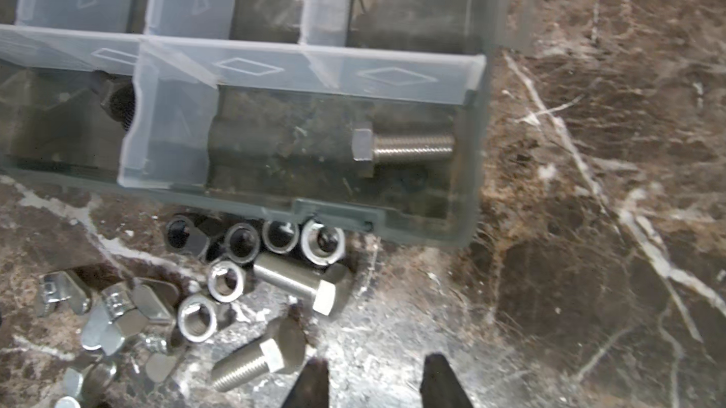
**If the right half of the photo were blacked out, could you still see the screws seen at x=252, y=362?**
Yes.

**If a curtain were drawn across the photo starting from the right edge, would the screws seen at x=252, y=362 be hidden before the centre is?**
No.

